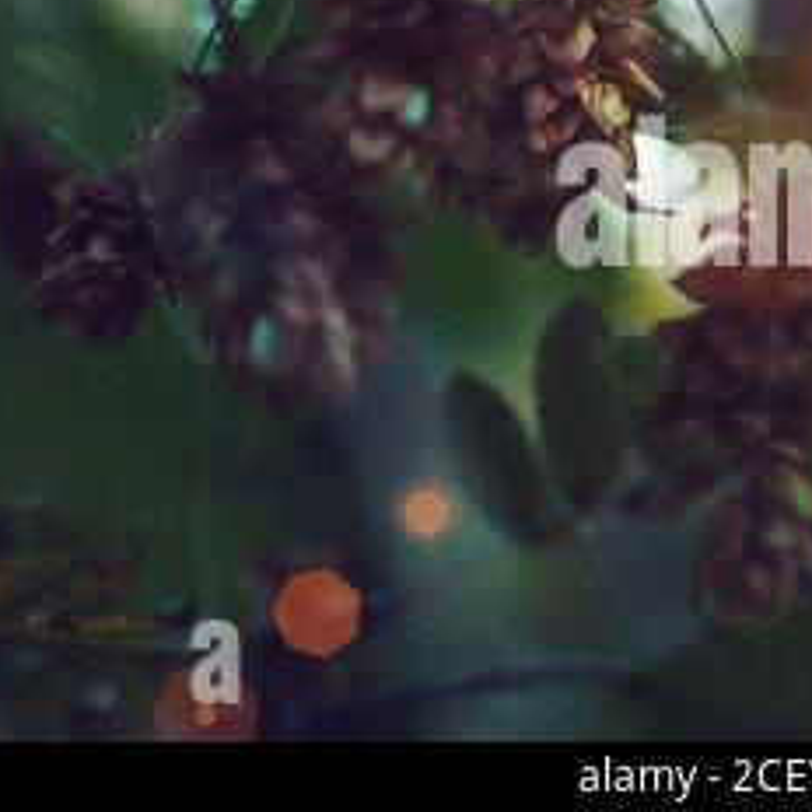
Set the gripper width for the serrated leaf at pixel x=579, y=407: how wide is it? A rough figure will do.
Around 1 centimeter

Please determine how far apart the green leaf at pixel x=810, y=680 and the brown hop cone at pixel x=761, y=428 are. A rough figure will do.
Around 8 centimeters

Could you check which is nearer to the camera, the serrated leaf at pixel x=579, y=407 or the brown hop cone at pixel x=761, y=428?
The brown hop cone

